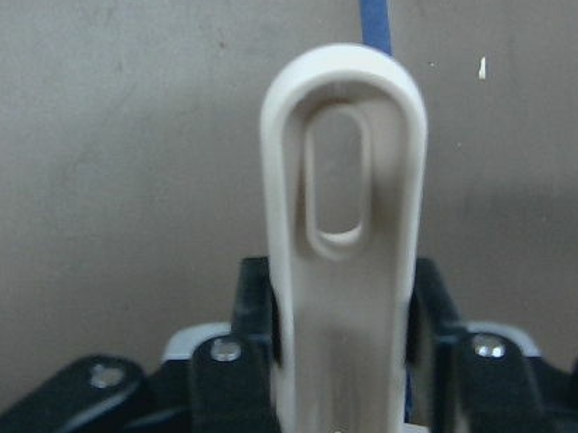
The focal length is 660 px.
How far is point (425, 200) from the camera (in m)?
0.249
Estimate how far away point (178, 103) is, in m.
0.252
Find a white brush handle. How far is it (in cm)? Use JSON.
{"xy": [343, 284], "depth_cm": 15.3}
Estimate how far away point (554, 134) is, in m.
0.245
